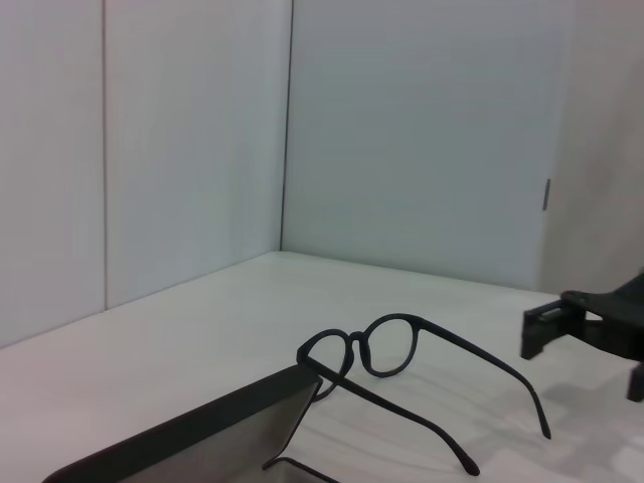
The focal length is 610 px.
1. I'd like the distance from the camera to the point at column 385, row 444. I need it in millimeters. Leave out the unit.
425
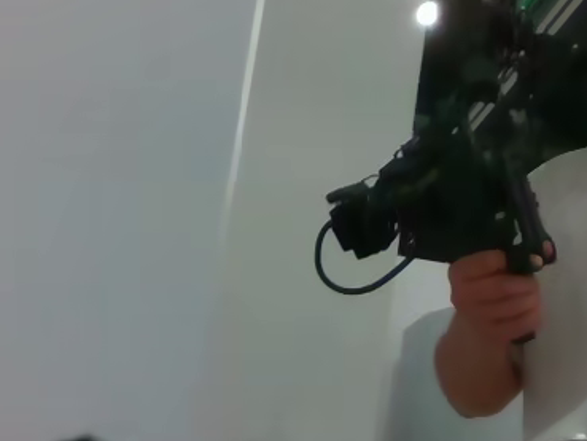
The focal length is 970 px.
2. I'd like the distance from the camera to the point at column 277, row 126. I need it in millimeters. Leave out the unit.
1766
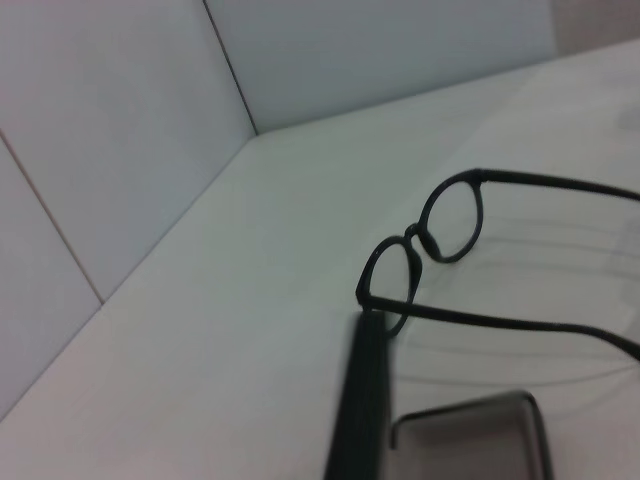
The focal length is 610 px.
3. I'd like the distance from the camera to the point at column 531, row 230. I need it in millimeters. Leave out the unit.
419
